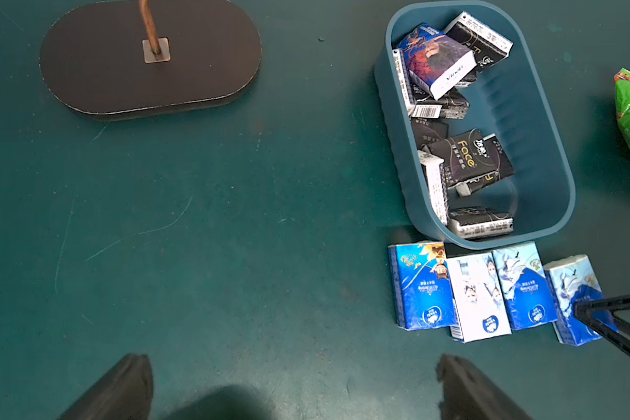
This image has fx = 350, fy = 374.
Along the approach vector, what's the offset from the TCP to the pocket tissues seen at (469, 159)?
25.5 cm.
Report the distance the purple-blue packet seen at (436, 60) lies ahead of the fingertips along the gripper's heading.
28.6 cm.
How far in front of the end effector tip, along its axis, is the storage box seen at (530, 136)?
28.2 cm.
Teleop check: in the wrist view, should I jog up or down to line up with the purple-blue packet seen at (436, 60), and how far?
3.3 cm up.
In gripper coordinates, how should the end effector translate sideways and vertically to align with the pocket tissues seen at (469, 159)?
17.2 cm to the right; 5.0 cm down.
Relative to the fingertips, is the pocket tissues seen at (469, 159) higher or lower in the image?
Higher.
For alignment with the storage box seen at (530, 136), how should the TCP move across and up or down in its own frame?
24.5 cm to the right; 3.7 cm down.
